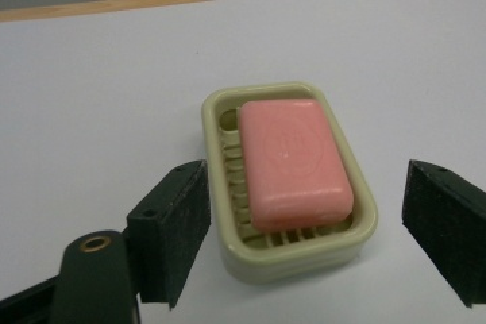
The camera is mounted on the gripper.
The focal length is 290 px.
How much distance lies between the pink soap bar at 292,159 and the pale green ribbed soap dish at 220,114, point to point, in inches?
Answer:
roughly 2.8 in
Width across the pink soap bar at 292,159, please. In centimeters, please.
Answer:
About 5.0 cm across.
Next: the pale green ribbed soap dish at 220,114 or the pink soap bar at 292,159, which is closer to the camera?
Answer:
I'd say the pink soap bar.
